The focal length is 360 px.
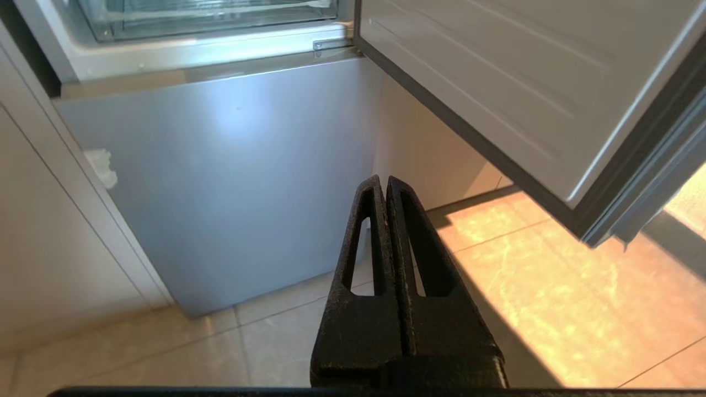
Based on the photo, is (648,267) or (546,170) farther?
(648,267)

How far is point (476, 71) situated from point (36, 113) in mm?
769

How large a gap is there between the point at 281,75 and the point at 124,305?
891 millimetres

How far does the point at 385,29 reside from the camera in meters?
0.638

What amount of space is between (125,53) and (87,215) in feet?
1.399

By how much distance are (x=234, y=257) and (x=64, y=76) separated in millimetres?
578

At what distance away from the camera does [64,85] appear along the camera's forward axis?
62.4 cm

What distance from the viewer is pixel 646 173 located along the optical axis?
34.0cm

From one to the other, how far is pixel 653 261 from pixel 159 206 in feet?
6.127

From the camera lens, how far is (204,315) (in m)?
1.178

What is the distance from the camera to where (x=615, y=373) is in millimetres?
1186

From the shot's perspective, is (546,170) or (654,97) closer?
(654,97)

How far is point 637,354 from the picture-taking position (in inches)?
48.80

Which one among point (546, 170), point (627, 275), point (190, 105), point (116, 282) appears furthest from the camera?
point (627, 275)

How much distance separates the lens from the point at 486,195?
166.4cm

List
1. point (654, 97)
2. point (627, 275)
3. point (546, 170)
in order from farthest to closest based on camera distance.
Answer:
point (627, 275) > point (546, 170) > point (654, 97)

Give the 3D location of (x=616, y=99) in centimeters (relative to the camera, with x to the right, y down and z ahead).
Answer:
(24.5, -9.4, 33.4)

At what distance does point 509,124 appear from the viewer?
456 millimetres

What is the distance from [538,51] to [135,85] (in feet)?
2.104

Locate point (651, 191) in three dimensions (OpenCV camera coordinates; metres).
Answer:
(0.293, -0.009, 0.352)

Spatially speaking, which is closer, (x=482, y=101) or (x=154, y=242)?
(x=482, y=101)

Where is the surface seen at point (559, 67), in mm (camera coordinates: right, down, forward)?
(213, -139, 373)

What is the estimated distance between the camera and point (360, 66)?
776 millimetres
